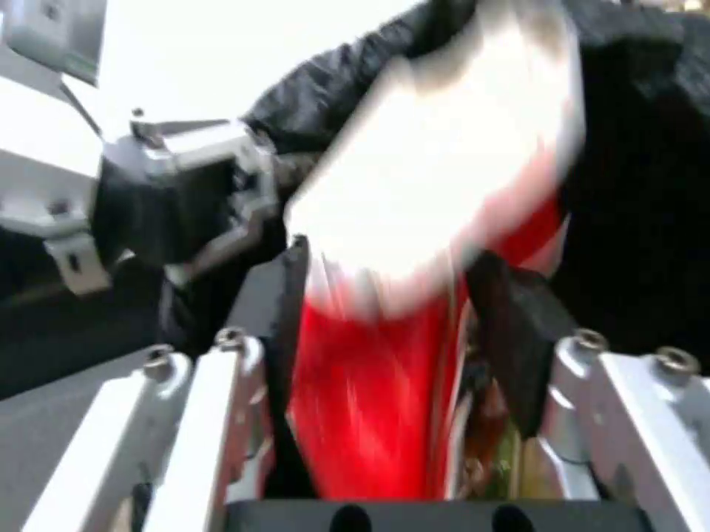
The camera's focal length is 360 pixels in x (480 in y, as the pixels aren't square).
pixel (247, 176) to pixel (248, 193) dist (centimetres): 0.8
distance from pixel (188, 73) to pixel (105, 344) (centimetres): 34.3
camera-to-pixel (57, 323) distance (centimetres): 52.9
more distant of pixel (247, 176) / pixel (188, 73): pixel (188, 73)
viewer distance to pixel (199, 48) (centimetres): 46.5
